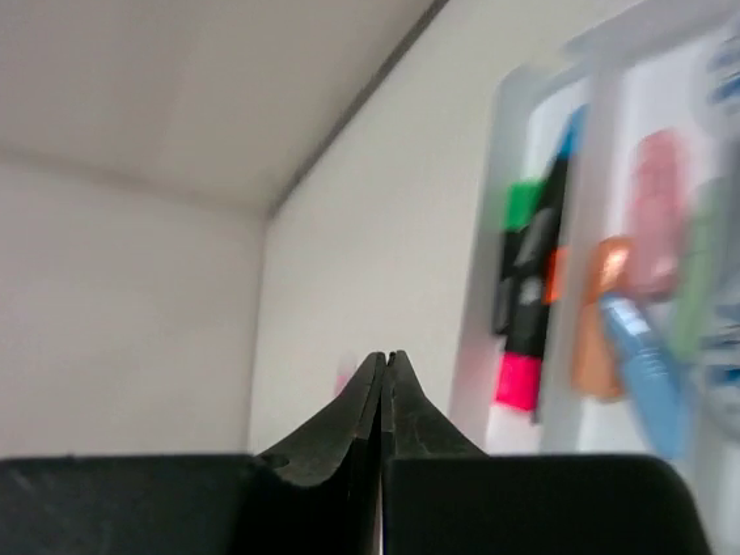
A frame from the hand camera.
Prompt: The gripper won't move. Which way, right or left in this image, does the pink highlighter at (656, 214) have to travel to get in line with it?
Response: Left

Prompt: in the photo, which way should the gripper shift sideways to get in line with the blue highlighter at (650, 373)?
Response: Right

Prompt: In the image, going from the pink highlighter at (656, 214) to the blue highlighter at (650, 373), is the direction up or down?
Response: Down

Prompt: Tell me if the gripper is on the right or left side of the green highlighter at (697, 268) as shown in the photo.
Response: Left

